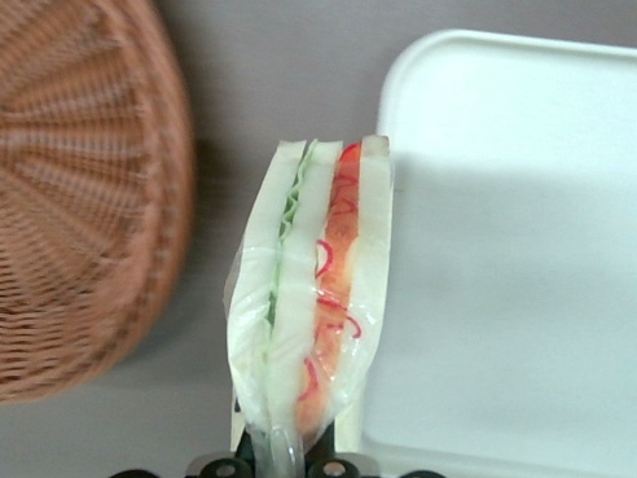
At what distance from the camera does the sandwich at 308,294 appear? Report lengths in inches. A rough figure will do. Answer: 5 in
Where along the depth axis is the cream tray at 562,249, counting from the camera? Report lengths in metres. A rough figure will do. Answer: 0.27 m
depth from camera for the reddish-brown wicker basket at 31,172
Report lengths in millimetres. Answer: 283 mm
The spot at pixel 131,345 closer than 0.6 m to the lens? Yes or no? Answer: yes
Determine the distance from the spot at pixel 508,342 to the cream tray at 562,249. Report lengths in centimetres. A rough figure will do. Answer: 6 cm
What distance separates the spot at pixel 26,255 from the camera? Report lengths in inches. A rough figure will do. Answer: 12 in
